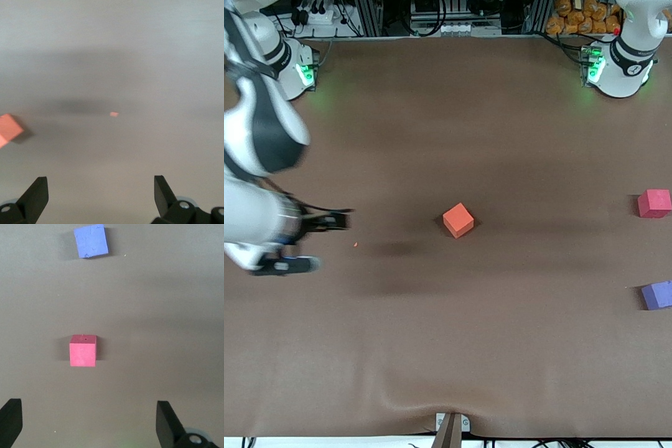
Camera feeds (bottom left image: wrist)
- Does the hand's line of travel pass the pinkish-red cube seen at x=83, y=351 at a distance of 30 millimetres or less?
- no
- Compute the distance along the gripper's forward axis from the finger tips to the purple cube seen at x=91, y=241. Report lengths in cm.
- 32.1 centimetres
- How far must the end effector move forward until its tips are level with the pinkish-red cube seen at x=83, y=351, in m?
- 0.369 metres
